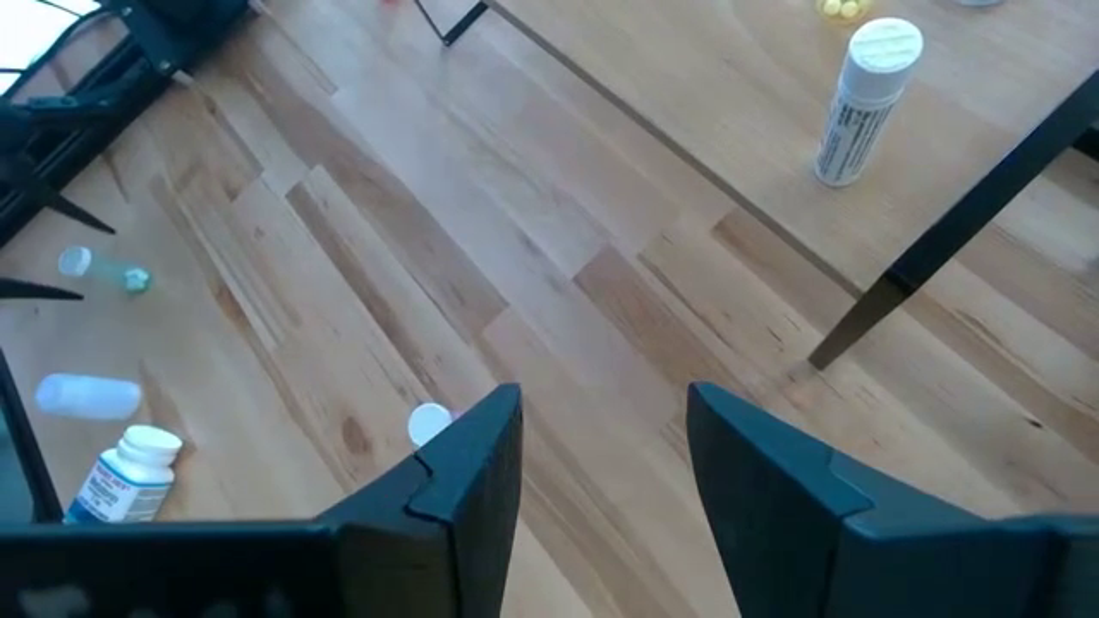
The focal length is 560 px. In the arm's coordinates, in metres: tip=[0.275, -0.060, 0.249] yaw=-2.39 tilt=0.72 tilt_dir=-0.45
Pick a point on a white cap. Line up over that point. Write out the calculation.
White cap: at (886, 42)
Going straight down, the gripper lands at: (702, 458)
Error right in the picture ≈ 0.072 m
Error up in the picture ≈ 0.104 m
Picture right, in the arm's axes = (cos(yaw), sin(yaw)) = (cos(-2.39), sin(-2.39)) = (-0.731, -0.683)
Picture up, in the arm's axes = (-sin(yaw), cos(yaw)) = (0.683, -0.731)
Move = error right × picture right + error up × picture up = 0.072 × (-0.731, -0.683) + 0.104 × (0.683, -0.731) = (0.018, -0.125) m
New position = tip + move = (0.275, -0.060) + (0.018, -0.125) = (0.293, -0.185) m
Length of the move = √(0.018² + (-0.125)²) = 0.126 m
Lined up before moving (within 0.02 m)? 0.126 ≥ 0.02, so no
